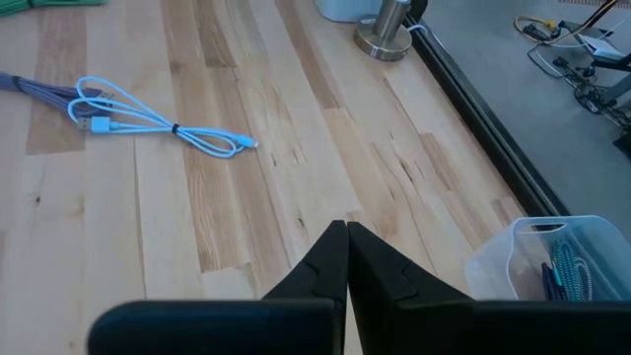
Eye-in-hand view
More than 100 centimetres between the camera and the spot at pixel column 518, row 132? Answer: Yep.
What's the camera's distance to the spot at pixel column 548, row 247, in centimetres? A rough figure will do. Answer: About 36 centimetres.
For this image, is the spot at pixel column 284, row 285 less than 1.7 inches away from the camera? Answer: Nope.
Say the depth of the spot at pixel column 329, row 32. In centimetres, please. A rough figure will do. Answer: About 53 centimetres.
